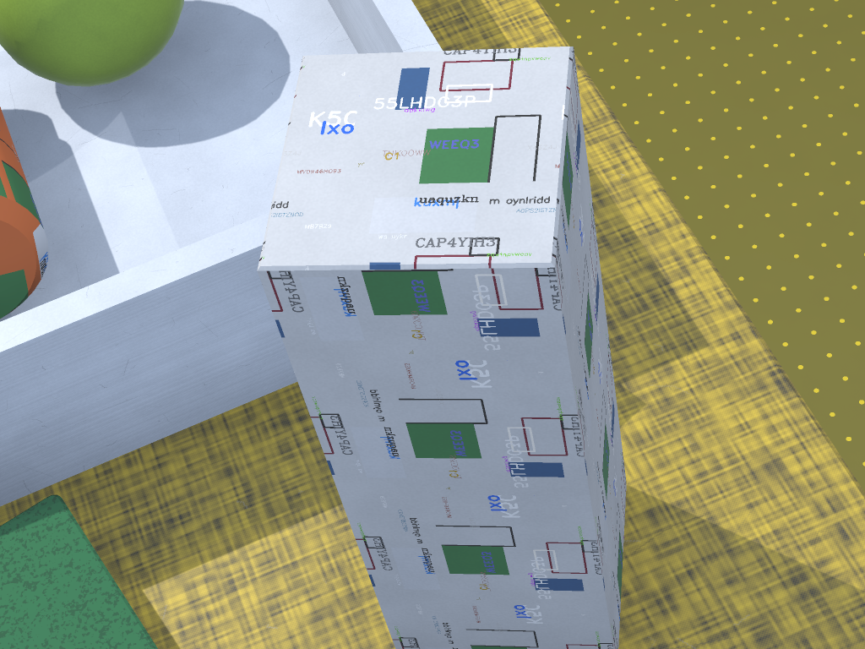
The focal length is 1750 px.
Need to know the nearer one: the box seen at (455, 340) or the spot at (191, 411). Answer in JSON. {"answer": "box seen at (455, 340)"}
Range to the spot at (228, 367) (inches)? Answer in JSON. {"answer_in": 24.2}
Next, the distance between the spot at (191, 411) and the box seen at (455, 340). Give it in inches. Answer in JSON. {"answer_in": 9.1}
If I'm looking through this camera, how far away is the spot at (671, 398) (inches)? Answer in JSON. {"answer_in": 23.9}
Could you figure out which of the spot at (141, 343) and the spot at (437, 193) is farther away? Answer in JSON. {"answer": "spot at (141, 343)"}
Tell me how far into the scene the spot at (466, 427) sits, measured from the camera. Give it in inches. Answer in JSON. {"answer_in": 17.5}
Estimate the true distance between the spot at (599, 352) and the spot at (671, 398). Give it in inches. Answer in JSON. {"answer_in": 4.8}
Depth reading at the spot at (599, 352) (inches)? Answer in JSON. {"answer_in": 19.4}
